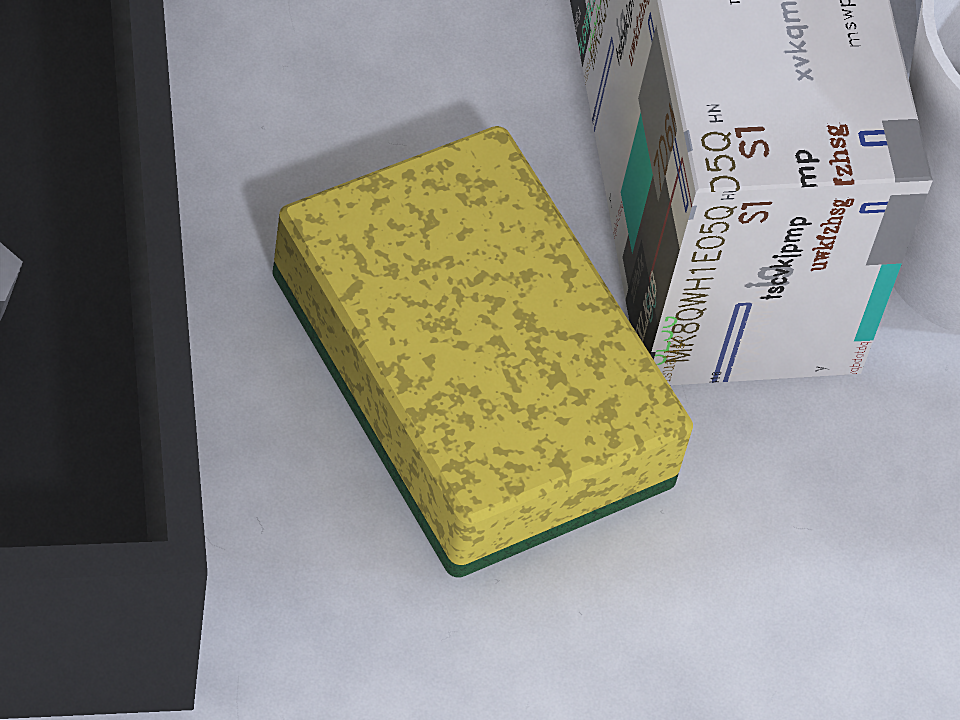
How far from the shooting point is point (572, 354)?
3.337 ft

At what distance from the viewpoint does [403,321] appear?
40.03 inches

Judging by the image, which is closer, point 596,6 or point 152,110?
point 152,110

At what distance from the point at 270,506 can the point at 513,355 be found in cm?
7.7

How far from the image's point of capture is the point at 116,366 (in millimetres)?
1034

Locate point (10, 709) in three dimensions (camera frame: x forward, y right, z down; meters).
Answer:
(0.973, -0.121, 0.090)

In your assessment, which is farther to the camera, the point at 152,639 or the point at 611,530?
the point at 611,530

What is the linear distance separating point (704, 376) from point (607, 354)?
0.143 ft

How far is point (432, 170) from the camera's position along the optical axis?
41.10 inches

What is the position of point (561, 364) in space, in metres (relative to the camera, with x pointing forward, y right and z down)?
(1.015, 0.022, 0.001)

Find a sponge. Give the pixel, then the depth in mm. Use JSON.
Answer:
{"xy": [479, 350], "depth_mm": 1014}

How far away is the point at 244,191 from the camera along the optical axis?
1072 millimetres

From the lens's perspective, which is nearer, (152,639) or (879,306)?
(152,639)

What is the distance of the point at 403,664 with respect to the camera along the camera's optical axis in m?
1.00

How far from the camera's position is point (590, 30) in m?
1.09

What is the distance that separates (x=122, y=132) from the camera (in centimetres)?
106.1

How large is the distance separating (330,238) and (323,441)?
55 millimetres

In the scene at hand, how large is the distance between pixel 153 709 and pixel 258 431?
90mm
